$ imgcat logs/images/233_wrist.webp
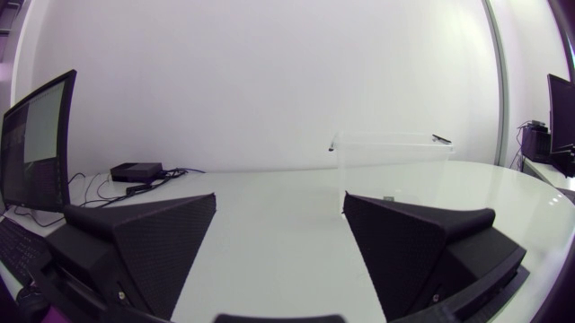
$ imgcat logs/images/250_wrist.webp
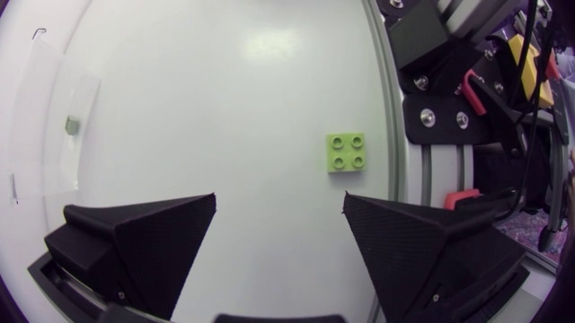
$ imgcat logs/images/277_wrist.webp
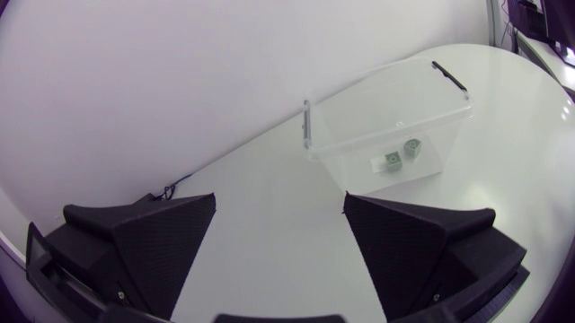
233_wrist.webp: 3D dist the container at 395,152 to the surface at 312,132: 44.0 centimeters
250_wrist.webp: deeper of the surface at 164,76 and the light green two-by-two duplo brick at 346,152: The surface at 164,76
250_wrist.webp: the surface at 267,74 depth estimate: 19.6 centimeters
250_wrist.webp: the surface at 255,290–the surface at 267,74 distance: 22.4 centimeters
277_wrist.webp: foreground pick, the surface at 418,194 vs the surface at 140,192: The surface at 418,194
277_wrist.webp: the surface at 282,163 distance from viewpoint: 55.1 centimeters
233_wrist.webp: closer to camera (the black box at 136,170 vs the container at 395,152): The container
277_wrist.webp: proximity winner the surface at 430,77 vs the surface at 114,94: The surface at 430,77
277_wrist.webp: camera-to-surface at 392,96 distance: 37.5 centimeters
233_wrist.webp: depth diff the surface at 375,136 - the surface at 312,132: -25.4 centimeters
